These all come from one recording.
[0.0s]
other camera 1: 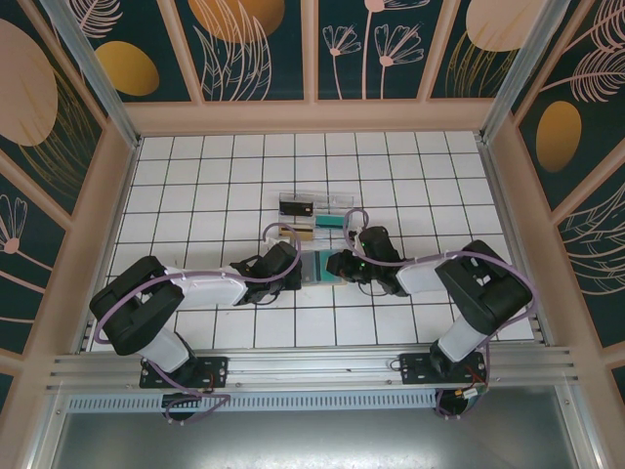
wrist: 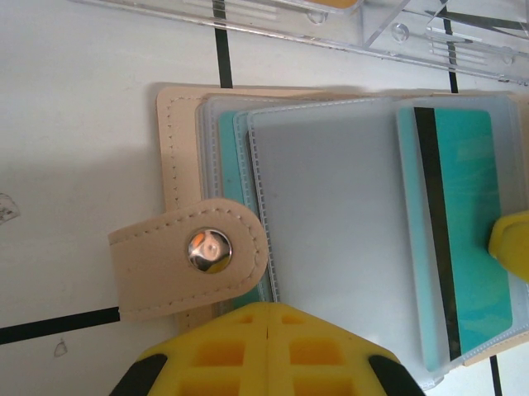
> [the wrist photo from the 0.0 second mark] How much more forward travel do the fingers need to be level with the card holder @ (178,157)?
0.9 inches
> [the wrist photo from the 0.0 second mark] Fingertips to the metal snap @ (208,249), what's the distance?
1.4 inches
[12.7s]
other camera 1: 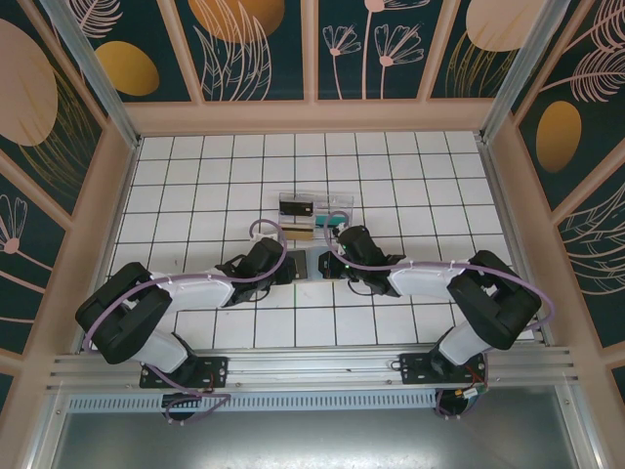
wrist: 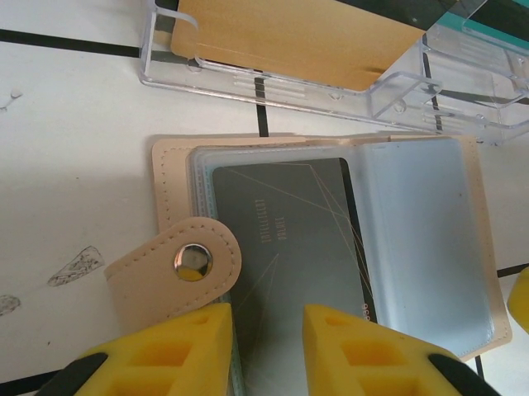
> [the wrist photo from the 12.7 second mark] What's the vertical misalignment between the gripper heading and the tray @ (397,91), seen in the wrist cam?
up by 1.9 inches
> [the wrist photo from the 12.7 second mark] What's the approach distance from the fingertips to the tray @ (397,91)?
3.8 inches
